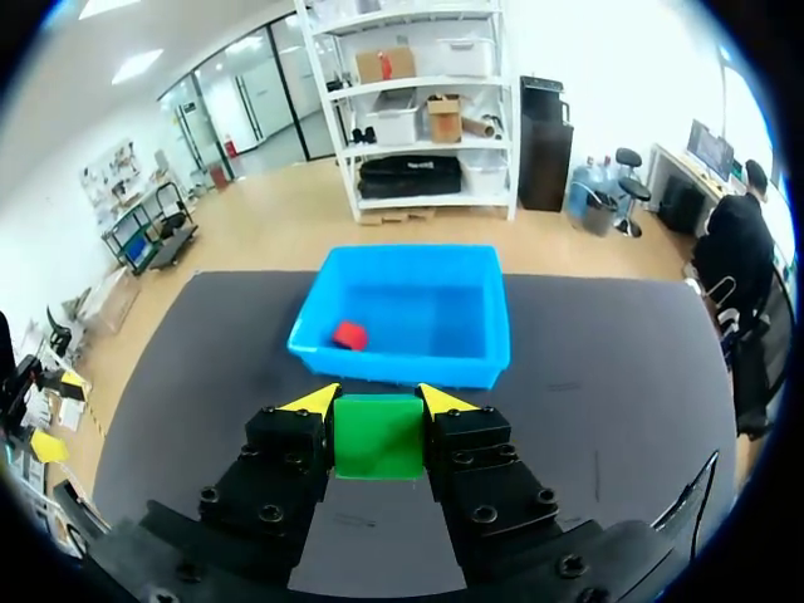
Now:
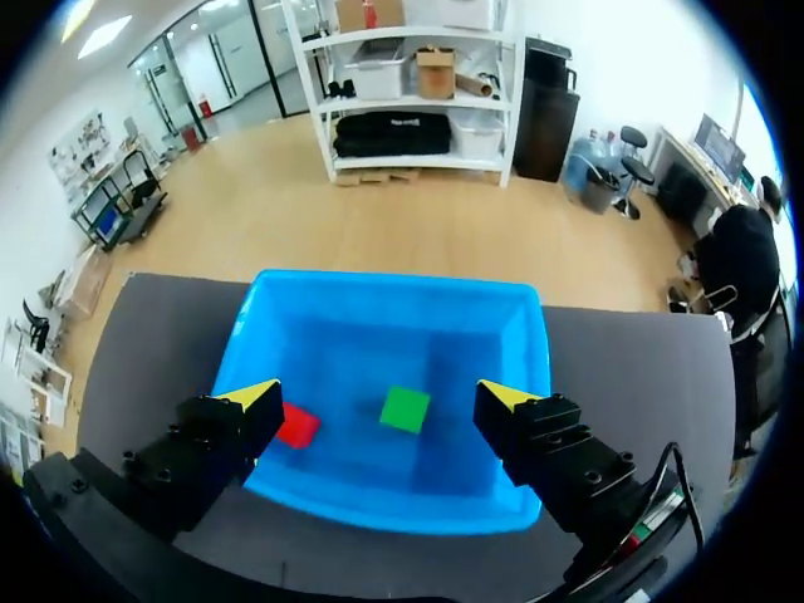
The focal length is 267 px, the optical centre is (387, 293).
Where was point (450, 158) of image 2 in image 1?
[462, 197]
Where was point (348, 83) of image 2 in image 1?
[369, 130]
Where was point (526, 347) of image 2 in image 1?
[495, 280]
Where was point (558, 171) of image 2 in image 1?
[560, 201]
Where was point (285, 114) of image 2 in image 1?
[309, 158]
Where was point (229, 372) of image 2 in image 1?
[314, 300]
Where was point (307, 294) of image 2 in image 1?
[363, 262]
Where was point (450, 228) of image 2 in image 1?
hidden
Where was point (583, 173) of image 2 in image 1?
[583, 200]
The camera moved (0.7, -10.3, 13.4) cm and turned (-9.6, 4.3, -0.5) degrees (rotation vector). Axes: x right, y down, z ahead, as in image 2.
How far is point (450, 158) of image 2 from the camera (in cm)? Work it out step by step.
Match in image 1: (462, 197)
Lens distortion: too large to triangulate
Depth: about 142.3 cm
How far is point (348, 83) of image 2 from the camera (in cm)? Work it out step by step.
Match in image 1: (369, 130)
Lens distortion: too large to triangulate
Depth: about 112.7 cm
